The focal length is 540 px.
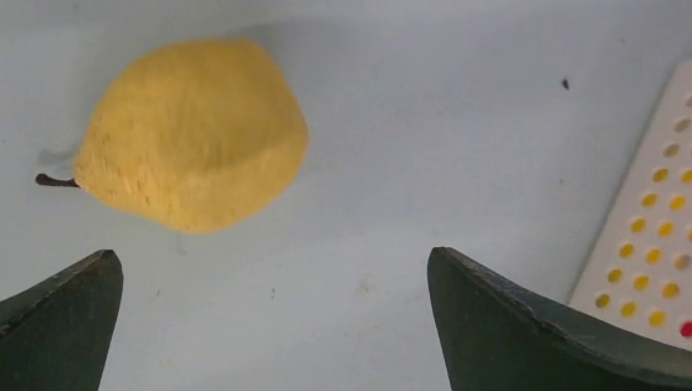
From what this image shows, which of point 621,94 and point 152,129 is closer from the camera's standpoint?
point 152,129

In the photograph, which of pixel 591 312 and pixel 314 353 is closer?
pixel 314 353

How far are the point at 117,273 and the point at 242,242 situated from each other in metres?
0.10

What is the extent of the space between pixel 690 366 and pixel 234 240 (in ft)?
0.63

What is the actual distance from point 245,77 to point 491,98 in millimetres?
146

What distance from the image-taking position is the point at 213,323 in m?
0.24

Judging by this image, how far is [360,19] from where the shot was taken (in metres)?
0.26

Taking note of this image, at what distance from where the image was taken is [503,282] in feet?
0.39

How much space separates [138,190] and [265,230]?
0.257 ft

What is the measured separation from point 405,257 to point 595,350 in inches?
7.65

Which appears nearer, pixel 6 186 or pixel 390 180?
pixel 6 186

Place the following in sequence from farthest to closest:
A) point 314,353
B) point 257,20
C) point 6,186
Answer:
1. point 314,353
2. point 257,20
3. point 6,186

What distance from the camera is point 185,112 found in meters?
0.18

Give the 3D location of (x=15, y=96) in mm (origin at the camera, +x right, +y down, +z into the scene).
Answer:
(-134, -40, 201)

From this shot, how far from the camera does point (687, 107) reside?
30.8 cm

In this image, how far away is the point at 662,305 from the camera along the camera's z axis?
0.871ft

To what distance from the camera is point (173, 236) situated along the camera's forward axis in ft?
0.76

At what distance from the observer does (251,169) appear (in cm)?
19.0

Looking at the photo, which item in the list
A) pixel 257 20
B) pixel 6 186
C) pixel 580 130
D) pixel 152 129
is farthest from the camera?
pixel 580 130

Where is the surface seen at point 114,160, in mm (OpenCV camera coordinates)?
(-81, -12, 179)

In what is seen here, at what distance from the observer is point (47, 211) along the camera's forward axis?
8.24 inches

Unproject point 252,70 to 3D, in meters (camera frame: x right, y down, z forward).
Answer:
(-0.036, -0.048, 0.200)

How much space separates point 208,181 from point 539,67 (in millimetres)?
201
